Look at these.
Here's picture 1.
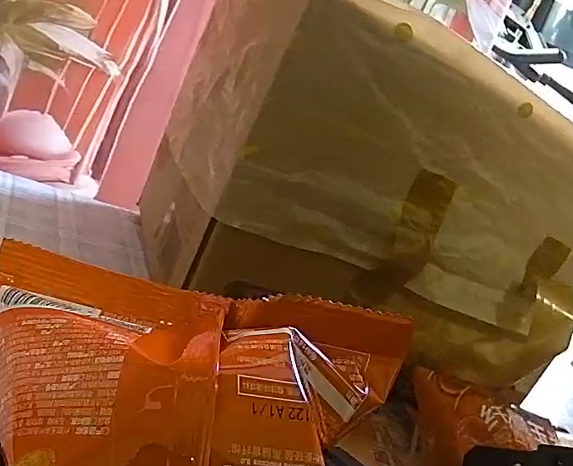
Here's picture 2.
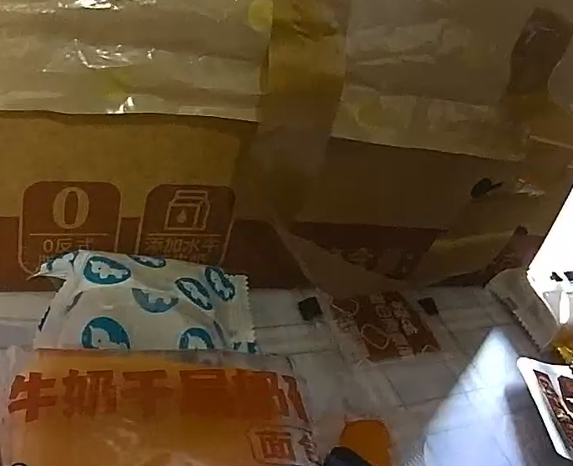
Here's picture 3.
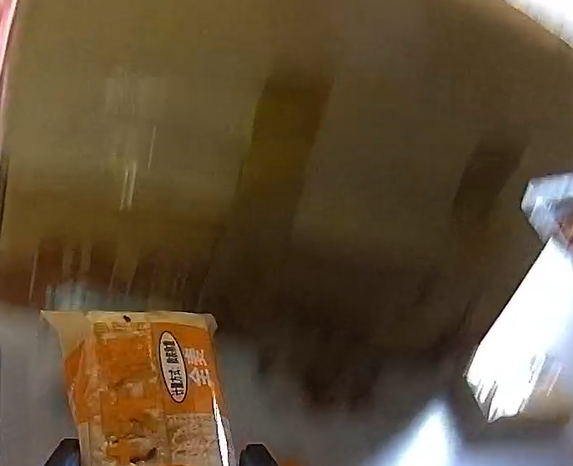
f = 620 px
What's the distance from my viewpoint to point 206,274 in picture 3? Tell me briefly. It's about 11.1 inches away.
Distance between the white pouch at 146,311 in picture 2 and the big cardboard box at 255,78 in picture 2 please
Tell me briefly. 3.3 inches
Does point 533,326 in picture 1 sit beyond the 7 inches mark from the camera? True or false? true
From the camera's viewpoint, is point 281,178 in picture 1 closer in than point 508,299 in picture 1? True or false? true
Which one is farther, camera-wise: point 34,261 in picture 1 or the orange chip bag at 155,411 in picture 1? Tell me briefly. point 34,261 in picture 1
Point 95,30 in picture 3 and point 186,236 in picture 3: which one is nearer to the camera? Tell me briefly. Point 95,30 in picture 3 is nearer the lens.
